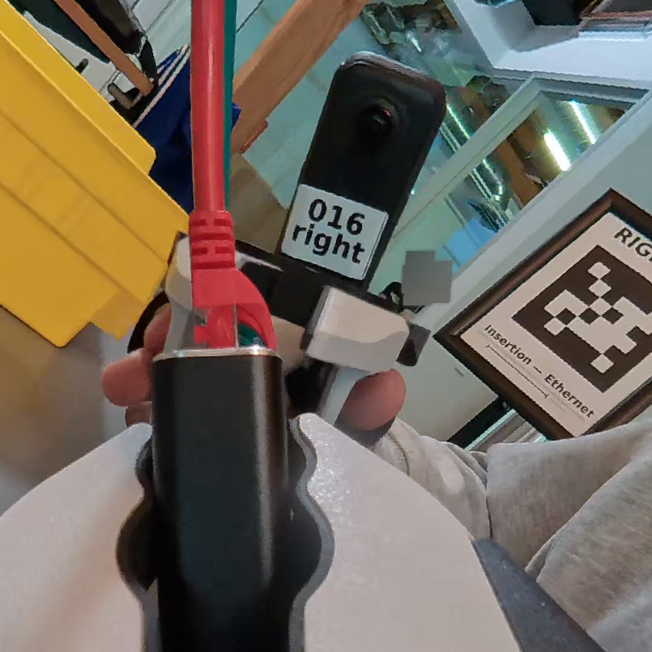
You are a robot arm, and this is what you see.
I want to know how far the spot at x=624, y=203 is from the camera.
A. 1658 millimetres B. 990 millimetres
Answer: B. 990 millimetres
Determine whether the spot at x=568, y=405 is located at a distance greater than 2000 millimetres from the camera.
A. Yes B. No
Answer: B. No
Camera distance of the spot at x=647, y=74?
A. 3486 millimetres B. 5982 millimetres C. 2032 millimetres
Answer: A. 3486 millimetres
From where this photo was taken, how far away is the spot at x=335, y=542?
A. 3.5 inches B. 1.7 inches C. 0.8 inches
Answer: A. 3.5 inches
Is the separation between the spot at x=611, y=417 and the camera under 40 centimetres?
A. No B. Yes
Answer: A. No
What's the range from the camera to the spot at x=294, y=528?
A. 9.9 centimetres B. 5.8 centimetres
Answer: A. 9.9 centimetres
